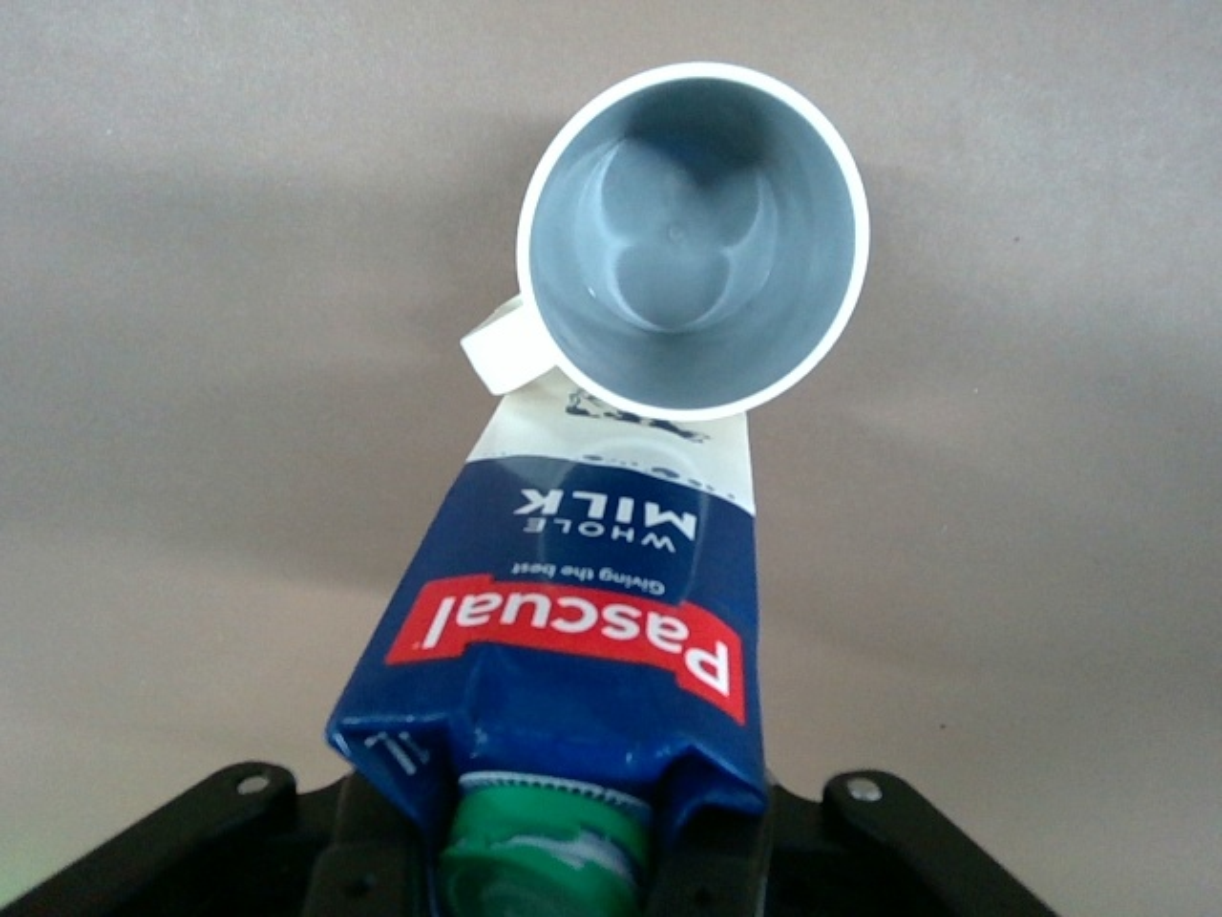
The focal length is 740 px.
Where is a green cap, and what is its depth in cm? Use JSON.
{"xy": [537, 851], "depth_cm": 10.2}
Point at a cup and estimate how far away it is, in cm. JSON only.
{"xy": [694, 228], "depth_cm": 26.4}
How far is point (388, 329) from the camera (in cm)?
28.0
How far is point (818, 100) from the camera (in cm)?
24.6
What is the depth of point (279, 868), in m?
0.10
